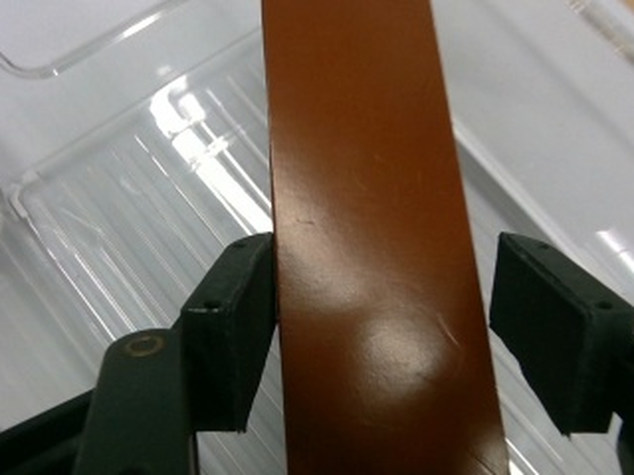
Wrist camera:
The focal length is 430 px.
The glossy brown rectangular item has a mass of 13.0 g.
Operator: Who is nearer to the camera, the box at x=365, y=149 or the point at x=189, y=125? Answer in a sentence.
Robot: When the box at x=365, y=149 and the point at x=189, y=125 are compared by distance to the camera, the closer is the box at x=365, y=149.
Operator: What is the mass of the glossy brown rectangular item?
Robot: The mass of the glossy brown rectangular item is 13.0 g.
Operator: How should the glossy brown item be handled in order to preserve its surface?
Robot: Grip gently to avoid scratches
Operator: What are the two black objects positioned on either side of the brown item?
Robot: Gripper fingers
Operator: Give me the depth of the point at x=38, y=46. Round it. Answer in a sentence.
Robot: From the viewpoint of this photo, the point at x=38, y=46 is 18 cm away.
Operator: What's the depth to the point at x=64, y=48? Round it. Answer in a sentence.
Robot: The range from the camera to the point at x=64, y=48 is 18 cm.
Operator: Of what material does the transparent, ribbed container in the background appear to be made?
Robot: Clear plastic
